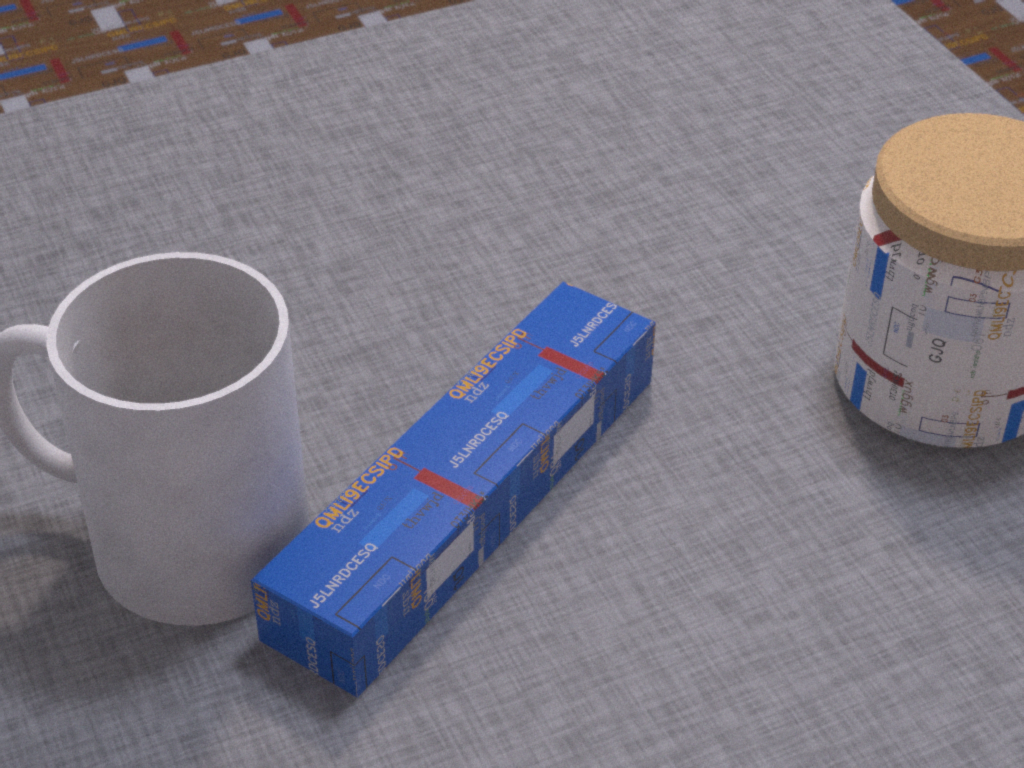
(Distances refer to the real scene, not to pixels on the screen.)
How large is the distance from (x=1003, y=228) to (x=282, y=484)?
26.8 centimetres

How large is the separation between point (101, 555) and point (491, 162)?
0.295m

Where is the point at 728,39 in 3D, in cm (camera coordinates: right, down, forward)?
(11.0, -17.5, 92.6)

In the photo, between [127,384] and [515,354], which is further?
[515,354]

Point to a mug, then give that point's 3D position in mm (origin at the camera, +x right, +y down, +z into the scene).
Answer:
(173, 464), at (-109, 26, 590)

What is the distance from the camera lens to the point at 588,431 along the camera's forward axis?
70.2 cm

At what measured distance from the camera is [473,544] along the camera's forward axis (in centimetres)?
65.2

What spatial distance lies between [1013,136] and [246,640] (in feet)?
1.111

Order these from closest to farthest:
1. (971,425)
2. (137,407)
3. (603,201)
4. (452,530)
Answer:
(137,407)
(452,530)
(971,425)
(603,201)

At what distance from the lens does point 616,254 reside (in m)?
0.799

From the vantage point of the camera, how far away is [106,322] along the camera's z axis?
0.633 metres

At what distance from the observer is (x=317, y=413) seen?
0.725m

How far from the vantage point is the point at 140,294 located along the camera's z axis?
636 millimetres

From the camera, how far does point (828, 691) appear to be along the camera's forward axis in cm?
62.6

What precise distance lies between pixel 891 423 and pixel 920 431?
0.46 inches

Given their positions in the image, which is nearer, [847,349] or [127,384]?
[127,384]

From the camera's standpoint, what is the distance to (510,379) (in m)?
0.690

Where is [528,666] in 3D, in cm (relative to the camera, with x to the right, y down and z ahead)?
(0.6, 9.8, 63.3)
